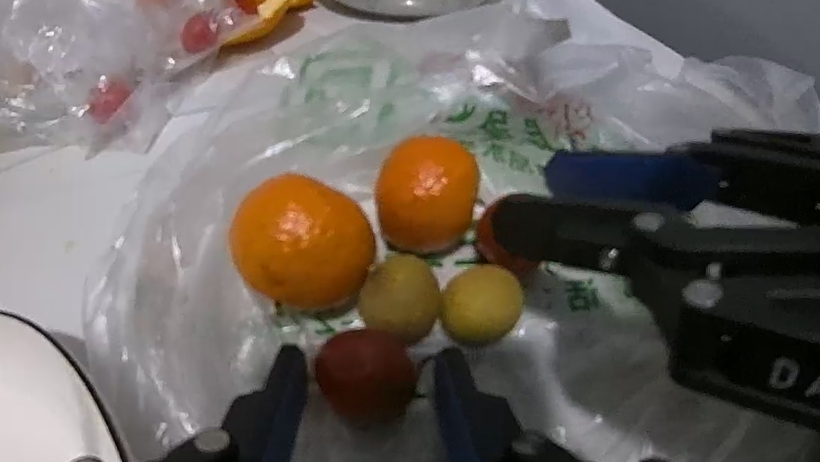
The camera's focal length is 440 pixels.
Q1. If the gripper traveled in a straight line from the camera to each object, which trip would be longer, the red tomato near x=201, y=29 or the orange near x=300, y=239?
A1. the red tomato

Q2. If a photographer sorted just the red tomato near x=201, y=29 and the orange near x=300, y=239 into near and far layers, would the red tomato near x=201, y=29 go in the background or the foreground?
A2. the background

Q3. Which side of the red tomato near x=201, y=29 would you tap to send it toward the middle of the picture, right or left?
A3. left

Q4. For a narrow frame that holds only half the photo, right or left, which half should go in so the red tomato near x=201, y=29 is excluded?
A4. right

